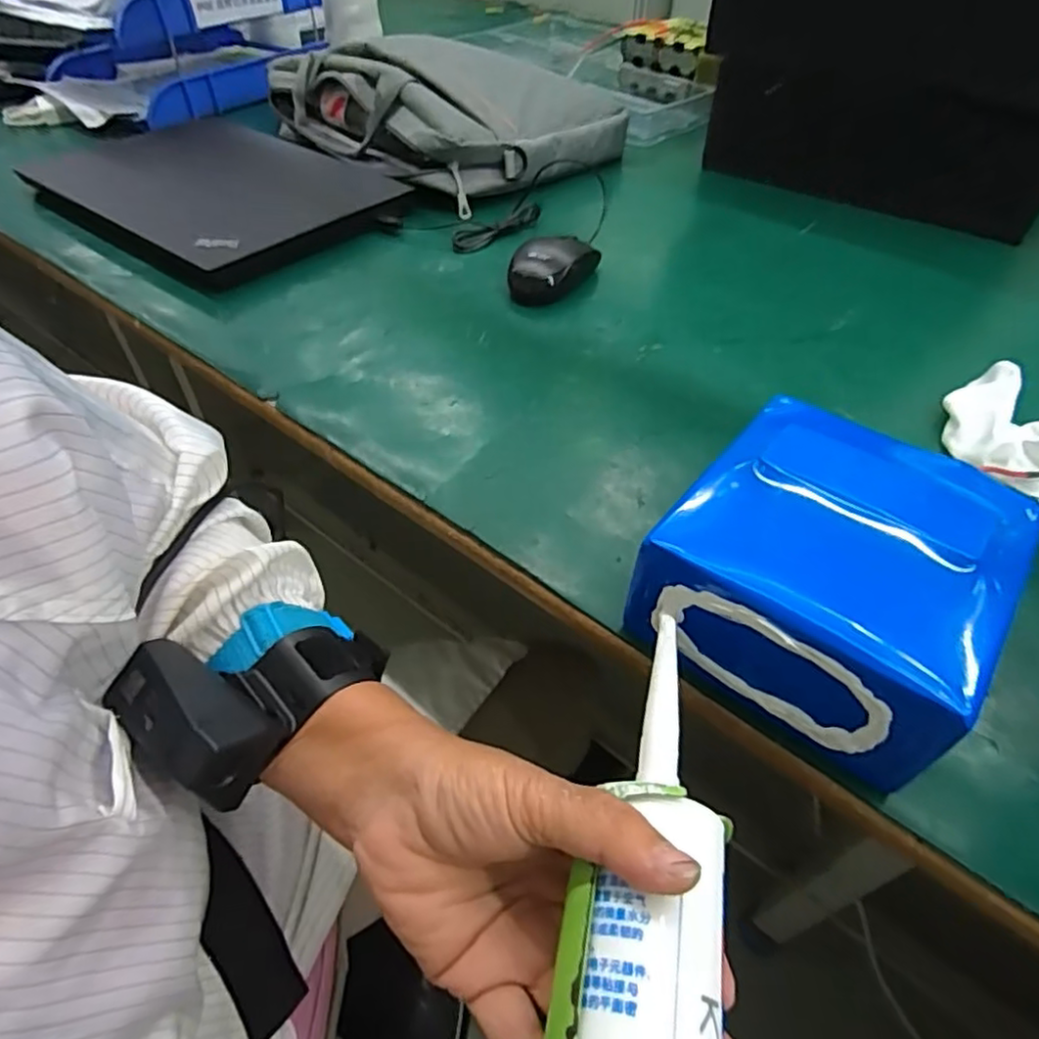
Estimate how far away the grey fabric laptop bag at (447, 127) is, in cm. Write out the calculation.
Edge pixels: (279, 58), (583, 171)
Real size ≈ 40.7 cm
Size in pixels = √((583 - 279)² + (171 - 58)²) = 324 px
Focal length ≈ 650 px
Distance = focal length · real size / size in pixels = 650 · 40.7 / 324 = 81.7 cm
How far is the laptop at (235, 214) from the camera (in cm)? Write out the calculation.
Edge pixels: (16, 169), (407, 194)
Real size ≈ 42.3 cm
Size in pixels = √((407 - 16)² + (194 - 169)²) = 392 px
Distance = focal length · real size / size in pixels = 650 · 42.3 / 392 = 70.1 cm
